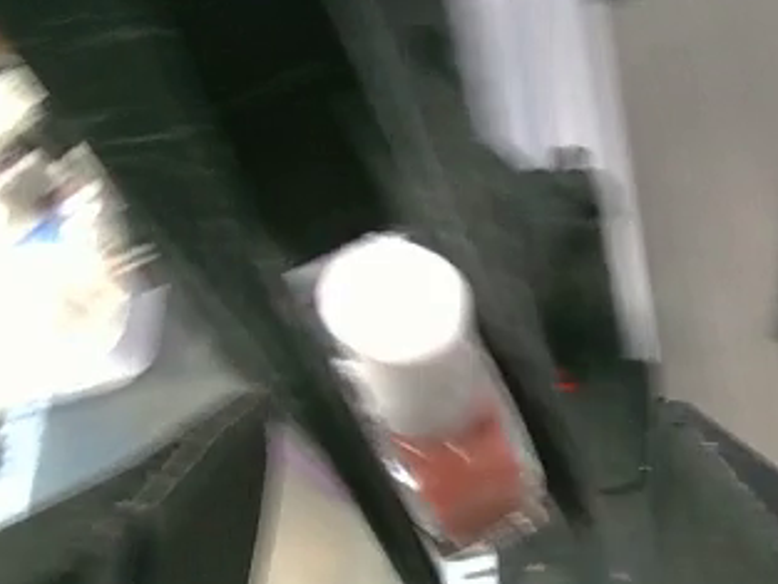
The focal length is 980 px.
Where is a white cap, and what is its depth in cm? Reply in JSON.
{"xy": [396, 304], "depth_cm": 11.7}
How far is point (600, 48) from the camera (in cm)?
63.2
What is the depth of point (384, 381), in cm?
11.9
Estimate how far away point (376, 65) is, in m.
0.148
